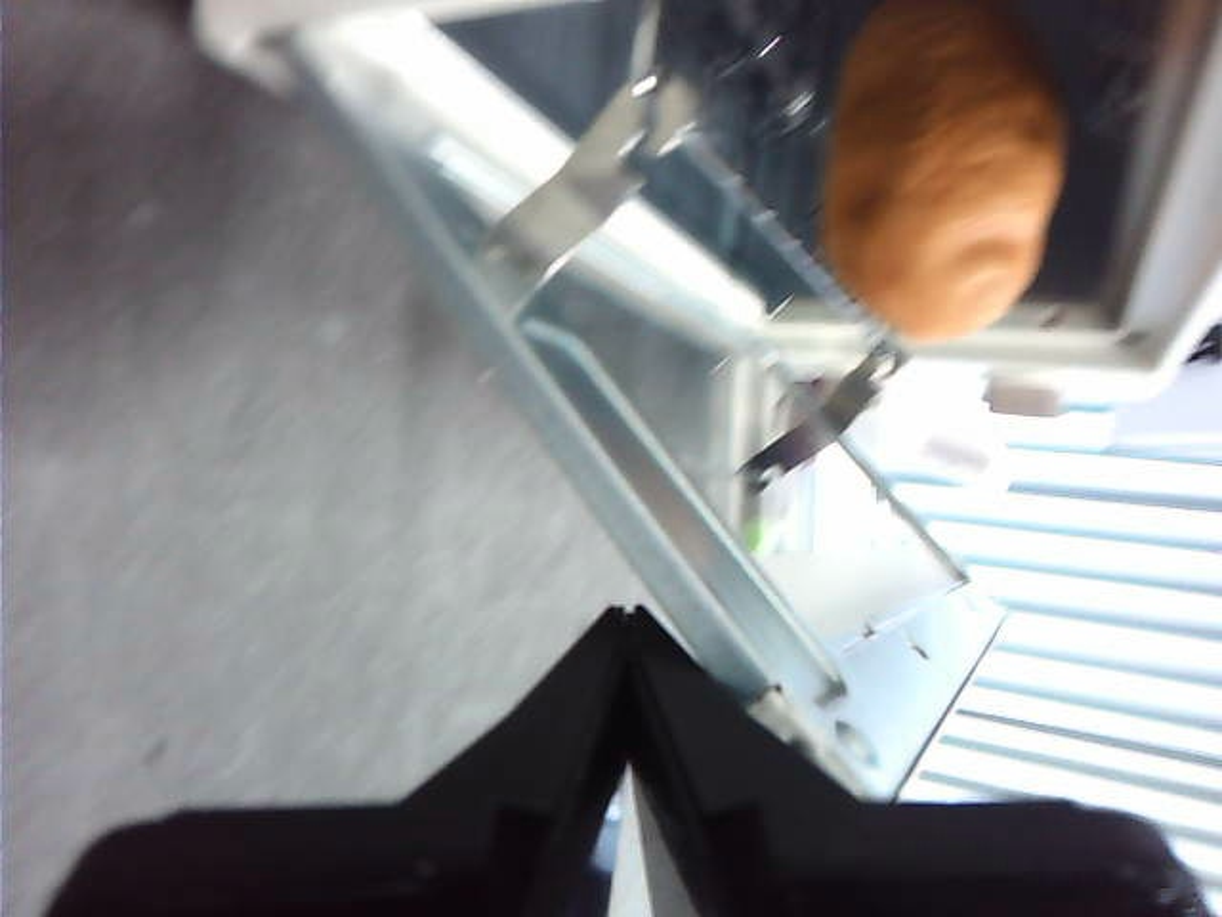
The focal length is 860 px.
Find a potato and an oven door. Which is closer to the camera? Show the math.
Potato: at (940, 170), depth ~ 21.9 cm
Oven door: at (650, 518), depth ~ 12.8 cm
Comparison: 12.8 < 21.9
Answer: oven door
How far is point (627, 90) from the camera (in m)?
0.166
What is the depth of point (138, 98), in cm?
17.9
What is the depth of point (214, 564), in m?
0.206
